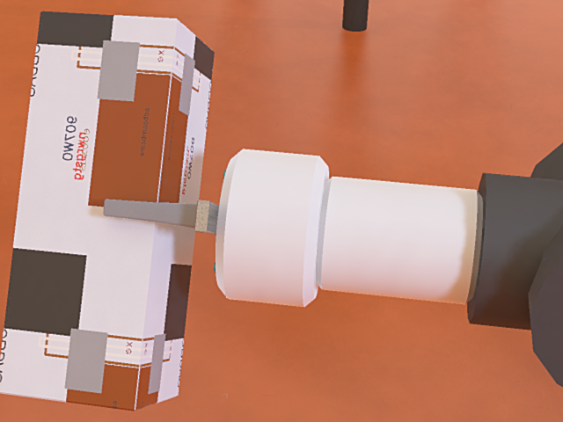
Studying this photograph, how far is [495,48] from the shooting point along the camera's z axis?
3.778 feet

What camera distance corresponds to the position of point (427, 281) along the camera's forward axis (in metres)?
0.490

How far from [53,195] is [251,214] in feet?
0.308

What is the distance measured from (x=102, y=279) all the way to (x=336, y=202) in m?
0.113

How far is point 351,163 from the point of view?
2.973 ft

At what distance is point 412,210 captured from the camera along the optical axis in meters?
0.489

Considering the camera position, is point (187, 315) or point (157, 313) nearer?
point (157, 313)

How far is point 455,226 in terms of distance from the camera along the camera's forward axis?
19.08 inches

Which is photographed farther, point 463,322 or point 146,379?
point 463,322

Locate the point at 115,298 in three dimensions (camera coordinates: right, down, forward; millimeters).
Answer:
(-76, 40, 487)

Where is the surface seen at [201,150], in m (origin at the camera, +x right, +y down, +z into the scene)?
(-0.041, -0.031, 0.552)

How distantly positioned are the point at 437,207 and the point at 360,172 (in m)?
0.403

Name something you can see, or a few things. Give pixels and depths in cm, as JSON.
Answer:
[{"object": "box", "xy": [81, 259], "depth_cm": 49.2}]

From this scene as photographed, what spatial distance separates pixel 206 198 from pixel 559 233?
418 mm

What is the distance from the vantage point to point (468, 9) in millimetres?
1262

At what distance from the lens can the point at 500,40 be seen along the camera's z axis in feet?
3.856

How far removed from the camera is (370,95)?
103.2cm

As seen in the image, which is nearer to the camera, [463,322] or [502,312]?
[502,312]
